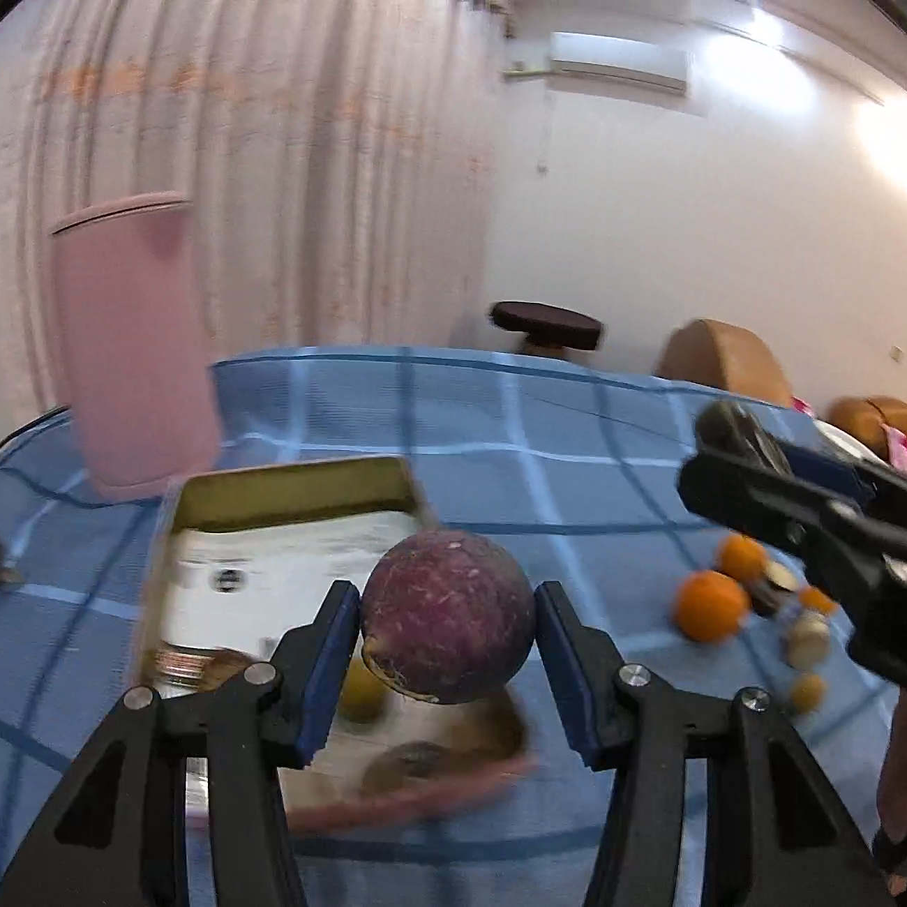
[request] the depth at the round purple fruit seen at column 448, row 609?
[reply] From the lens, the round purple fruit seen at column 448, row 609 is about 9.8 centimetres away.
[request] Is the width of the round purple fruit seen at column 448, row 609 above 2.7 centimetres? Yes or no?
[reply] Yes.
